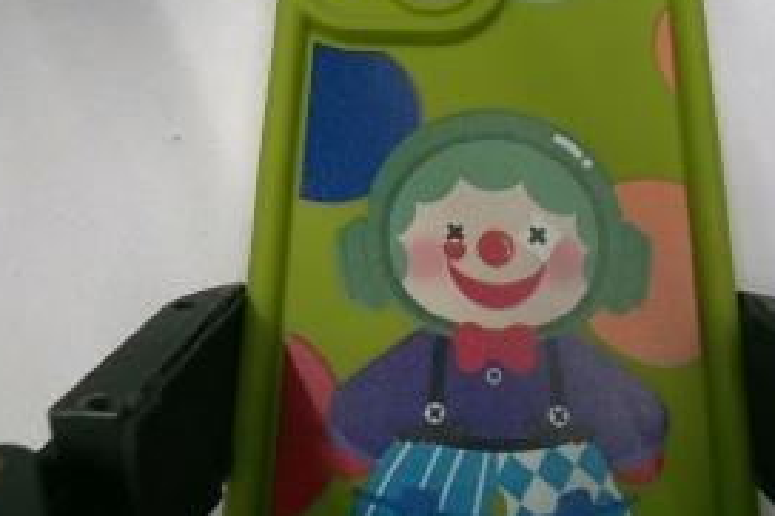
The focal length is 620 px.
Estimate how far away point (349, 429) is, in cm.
8.1
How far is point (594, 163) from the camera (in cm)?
9.0
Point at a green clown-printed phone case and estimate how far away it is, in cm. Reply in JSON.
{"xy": [494, 434], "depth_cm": 8.1}
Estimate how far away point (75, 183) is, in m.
0.113
